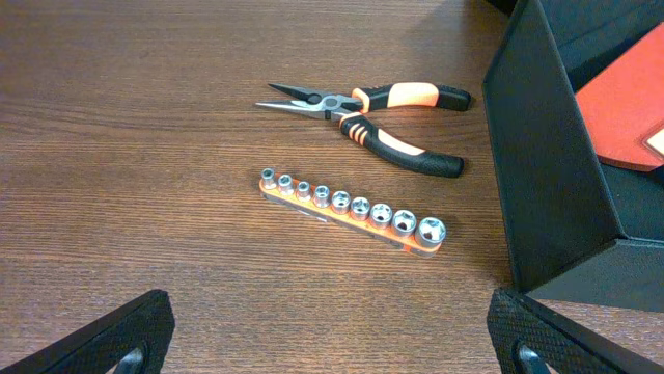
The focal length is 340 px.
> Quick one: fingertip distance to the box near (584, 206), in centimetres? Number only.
11.9
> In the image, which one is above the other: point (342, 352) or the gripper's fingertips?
the gripper's fingertips
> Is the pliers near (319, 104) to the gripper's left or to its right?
left
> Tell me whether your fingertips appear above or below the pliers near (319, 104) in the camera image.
below
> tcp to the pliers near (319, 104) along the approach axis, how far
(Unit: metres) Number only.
0.193
